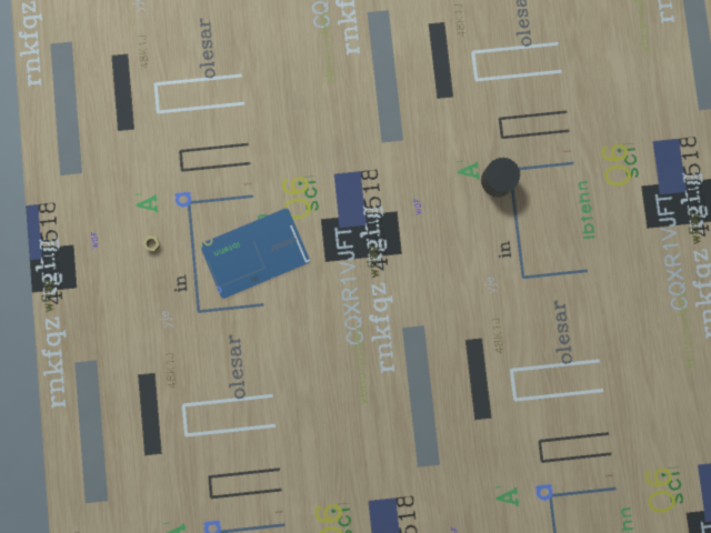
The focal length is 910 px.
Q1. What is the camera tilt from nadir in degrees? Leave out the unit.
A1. 5

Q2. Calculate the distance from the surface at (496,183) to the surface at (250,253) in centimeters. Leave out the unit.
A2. 22.5

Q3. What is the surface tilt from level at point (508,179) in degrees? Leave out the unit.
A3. 0

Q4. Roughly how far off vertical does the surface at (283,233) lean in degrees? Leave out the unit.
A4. 90

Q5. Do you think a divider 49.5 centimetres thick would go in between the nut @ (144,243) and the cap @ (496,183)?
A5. No.

